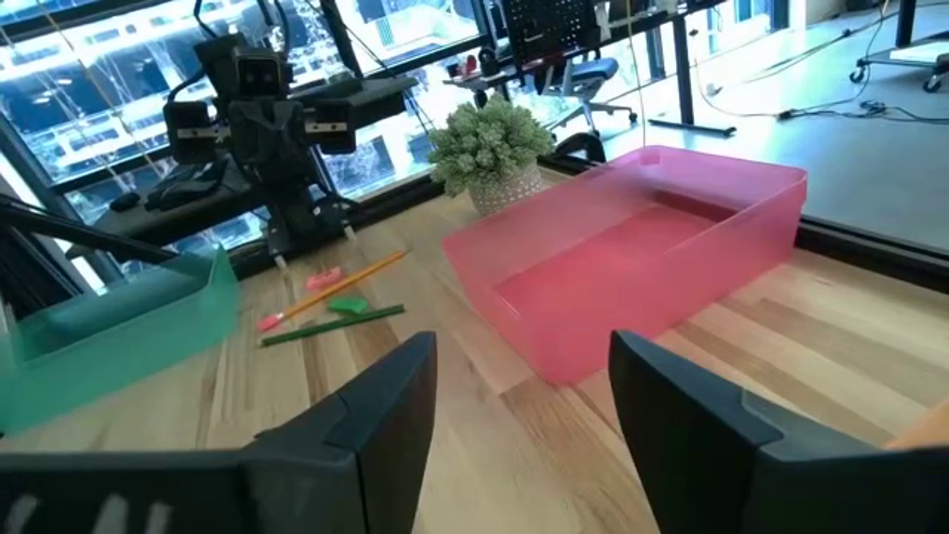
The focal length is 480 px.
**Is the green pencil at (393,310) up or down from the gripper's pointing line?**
Down.

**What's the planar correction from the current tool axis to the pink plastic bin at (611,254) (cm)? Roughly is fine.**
11 centimeters right / 10 centimeters down.

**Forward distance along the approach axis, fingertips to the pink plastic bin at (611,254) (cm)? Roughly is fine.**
35 centimeters forward.

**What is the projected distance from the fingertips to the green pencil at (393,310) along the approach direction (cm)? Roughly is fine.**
Roughly 35 centimeters.

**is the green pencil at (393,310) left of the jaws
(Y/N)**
Y

